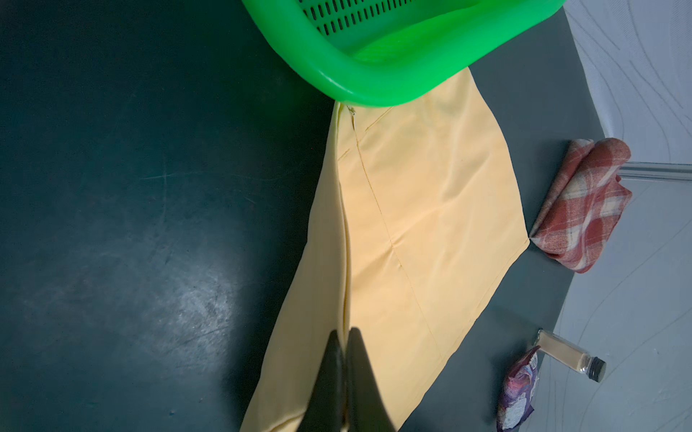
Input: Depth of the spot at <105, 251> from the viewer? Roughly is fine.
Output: About 0.14 meters from the camera.
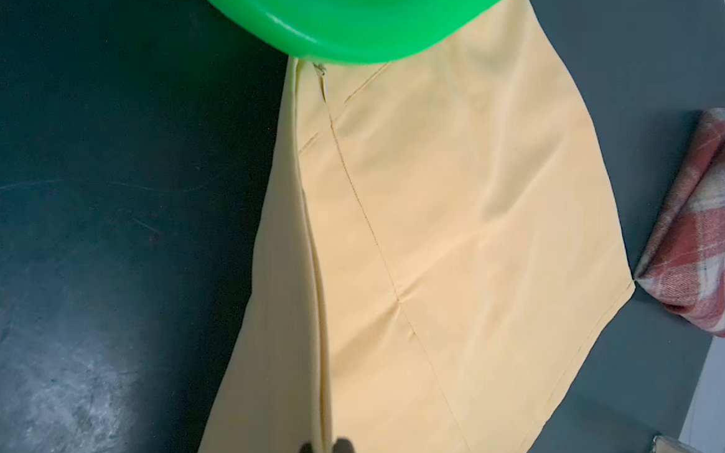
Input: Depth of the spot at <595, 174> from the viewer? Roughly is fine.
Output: About 0.38 meters from the camera.
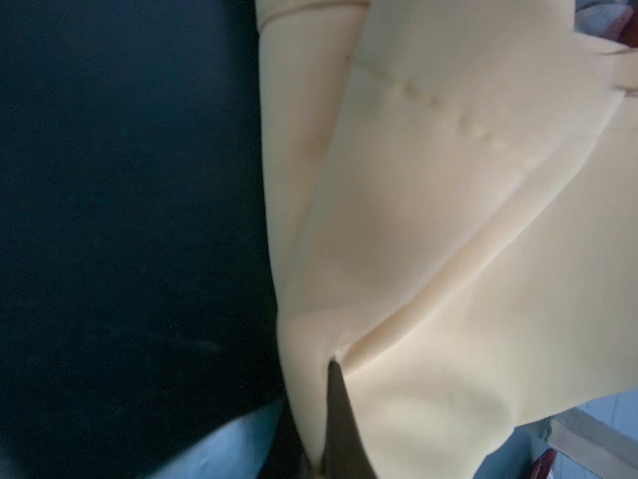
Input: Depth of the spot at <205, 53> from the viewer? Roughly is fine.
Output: About 0.07 meters from the camera.
